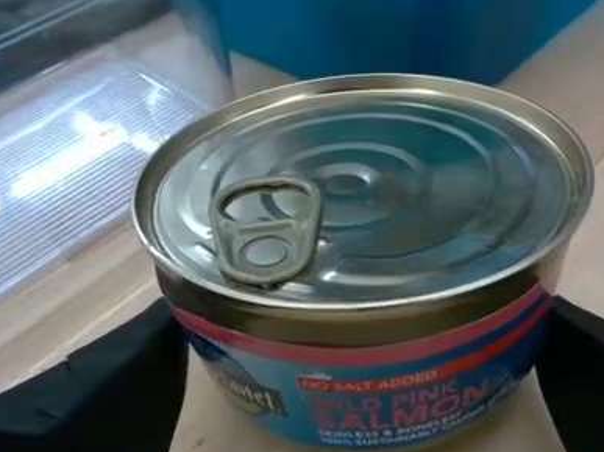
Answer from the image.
How wide do my fingers need to spread to hold the salmon can located at (365, 243), in centimeters? Leave out the unit. 6.4
From where this photo was taken, how far away is the salmon can located at (365, 243), in centimeters? Leave out the unit. 8.7
